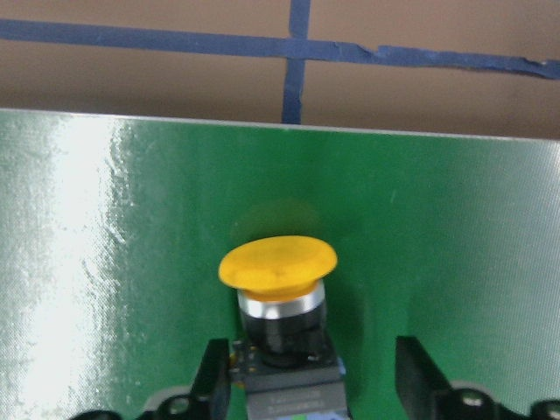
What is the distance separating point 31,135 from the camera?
0.147 m

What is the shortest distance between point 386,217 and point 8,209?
0.142 m

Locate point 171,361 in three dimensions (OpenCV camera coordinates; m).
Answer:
(-0.044, 0.061, 0.162)

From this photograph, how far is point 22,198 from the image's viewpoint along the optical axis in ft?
0.494

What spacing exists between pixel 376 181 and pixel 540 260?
74 millimetres

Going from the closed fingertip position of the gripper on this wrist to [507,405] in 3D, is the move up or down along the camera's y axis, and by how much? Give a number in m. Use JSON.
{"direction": "down", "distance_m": 0.025}

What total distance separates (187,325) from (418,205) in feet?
0.332

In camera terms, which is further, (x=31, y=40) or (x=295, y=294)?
(x=31, y=40)

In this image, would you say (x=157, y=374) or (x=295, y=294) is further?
(x=157, y=374)

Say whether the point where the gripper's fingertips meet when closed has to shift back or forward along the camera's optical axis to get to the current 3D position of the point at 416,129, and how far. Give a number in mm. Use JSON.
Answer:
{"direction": "forward", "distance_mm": 59}

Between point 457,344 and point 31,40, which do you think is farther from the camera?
point 31,40

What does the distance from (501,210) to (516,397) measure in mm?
81

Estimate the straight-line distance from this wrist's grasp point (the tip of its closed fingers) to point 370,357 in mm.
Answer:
25

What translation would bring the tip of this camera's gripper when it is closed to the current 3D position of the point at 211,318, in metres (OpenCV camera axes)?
(-0.040, -0.015, 0.000)

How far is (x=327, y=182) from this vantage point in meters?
0.153

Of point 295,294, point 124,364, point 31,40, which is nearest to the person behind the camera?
point 295,294

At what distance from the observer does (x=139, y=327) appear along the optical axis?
160mm

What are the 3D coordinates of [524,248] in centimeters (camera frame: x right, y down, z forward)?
(9.6, 1.5, 16.0)

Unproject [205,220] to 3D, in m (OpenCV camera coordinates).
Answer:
(-0.029, 0.004, 0.154)

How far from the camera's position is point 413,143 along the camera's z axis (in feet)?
0.498

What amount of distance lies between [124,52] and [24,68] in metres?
0.052

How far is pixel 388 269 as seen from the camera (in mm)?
160

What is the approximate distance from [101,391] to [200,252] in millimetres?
70

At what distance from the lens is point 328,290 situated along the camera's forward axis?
0.526 ft

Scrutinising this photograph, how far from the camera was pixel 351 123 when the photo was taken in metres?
0.217

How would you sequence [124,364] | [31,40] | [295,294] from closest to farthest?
1. [295,294]
2. [124,364]
3. [31,40]

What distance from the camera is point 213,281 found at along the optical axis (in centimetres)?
15.8
